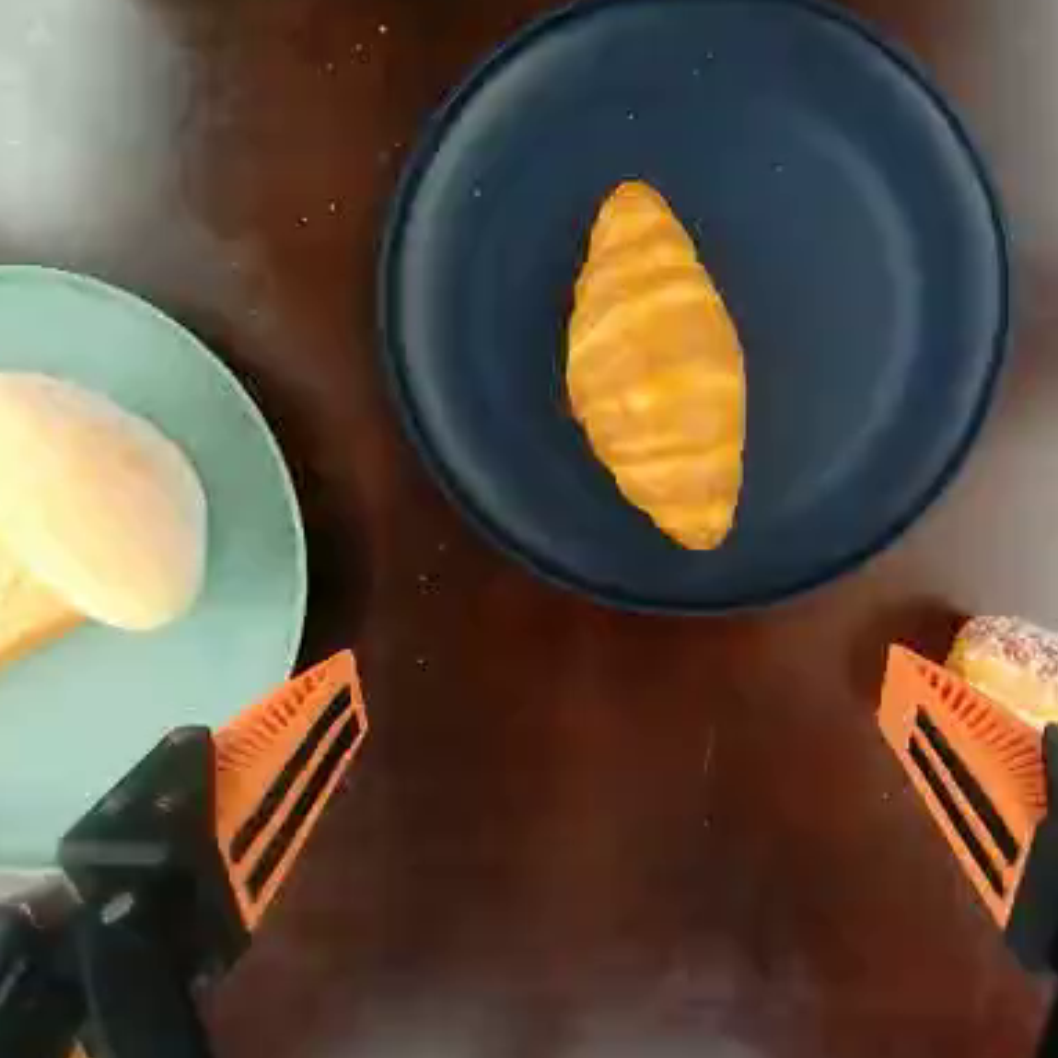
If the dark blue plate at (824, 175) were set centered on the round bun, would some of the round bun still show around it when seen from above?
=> No
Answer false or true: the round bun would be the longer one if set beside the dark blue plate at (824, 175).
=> False
